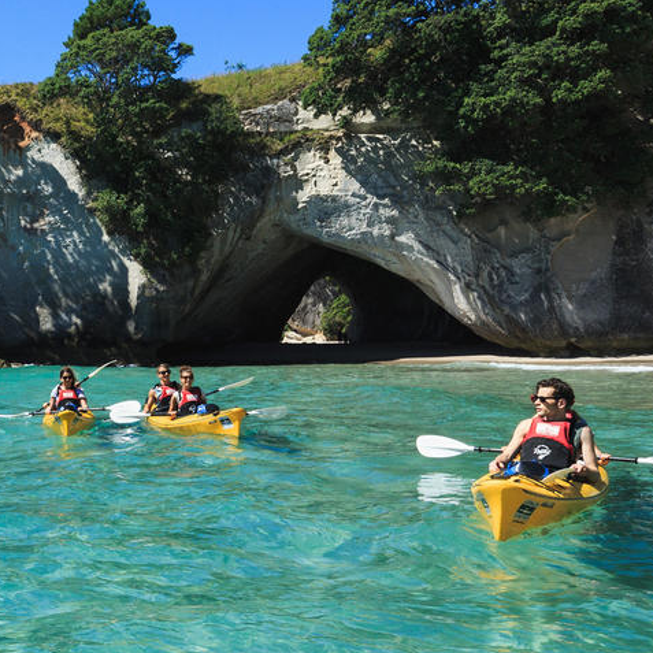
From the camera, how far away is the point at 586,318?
22.6 metres

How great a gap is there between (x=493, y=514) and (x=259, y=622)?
2101 mm

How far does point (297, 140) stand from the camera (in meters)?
25.4

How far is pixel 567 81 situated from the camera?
19722 mm

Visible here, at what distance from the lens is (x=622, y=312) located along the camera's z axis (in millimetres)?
22390

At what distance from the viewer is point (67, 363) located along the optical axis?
27.5 meters

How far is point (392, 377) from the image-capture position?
20399 mm

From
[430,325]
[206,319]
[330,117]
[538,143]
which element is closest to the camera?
[538,143]

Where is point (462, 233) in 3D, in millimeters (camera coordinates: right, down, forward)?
(4407, -3028, 23733)

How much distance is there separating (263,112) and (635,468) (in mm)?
20107

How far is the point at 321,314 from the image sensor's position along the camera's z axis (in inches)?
2166

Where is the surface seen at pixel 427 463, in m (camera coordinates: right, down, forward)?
(1.30, 1.75, 9.47)

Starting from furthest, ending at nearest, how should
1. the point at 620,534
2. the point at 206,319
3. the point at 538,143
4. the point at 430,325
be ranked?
1. the point at 430,325
2. the point at 206,319
3. the point at 538,143
4. the point at 620,534

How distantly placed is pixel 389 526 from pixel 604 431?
566cm

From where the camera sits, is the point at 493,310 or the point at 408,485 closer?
the point at 408,485

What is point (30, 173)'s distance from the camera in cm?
2599

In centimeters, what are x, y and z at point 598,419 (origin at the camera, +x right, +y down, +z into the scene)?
(453, 155, 1222)

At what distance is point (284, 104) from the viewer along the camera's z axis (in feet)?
84.5

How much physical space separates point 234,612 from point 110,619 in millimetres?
810

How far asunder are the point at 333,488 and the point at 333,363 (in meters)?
17.5

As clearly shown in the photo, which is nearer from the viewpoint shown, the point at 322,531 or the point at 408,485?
the point at 322,531

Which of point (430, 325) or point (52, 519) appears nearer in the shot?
point (52, 519)

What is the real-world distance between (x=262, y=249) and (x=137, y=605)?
920 inches
